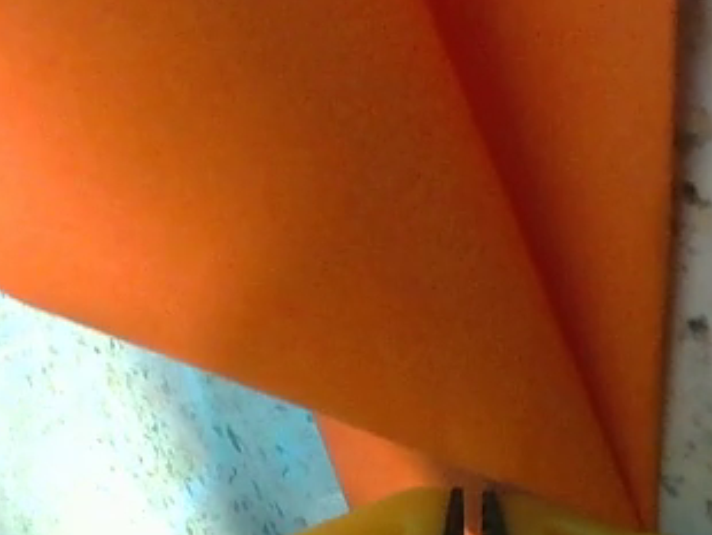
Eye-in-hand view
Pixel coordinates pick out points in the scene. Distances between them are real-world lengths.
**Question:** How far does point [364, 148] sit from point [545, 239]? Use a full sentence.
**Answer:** Point [364, 148] lies at a distance from point [545, 239] of about 1.7 cm.

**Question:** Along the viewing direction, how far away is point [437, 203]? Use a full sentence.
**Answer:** Relative to the camera, point [437, 203] sits at a depth of 7.4 cm.

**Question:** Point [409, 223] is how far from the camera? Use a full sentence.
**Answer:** The camera depth at point [409, 223] is 7.5 cm.

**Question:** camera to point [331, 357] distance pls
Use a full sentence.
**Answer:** The range from the camera to point [331, 357] is 8.4 cm.

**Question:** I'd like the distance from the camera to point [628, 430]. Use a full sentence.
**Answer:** Measured from the camera, point [628, 430] is 7.5 cm away.

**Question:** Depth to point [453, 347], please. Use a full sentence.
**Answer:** Point [453, 347] appears at a camera distance of 7.8 cm.

